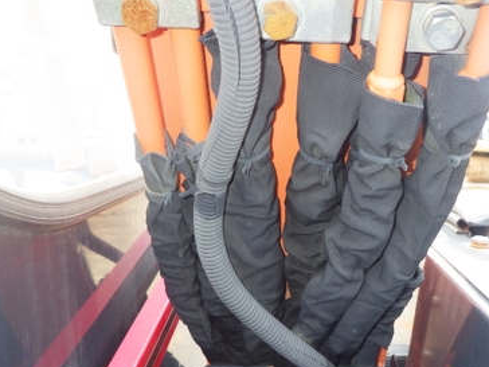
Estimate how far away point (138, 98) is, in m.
0.548
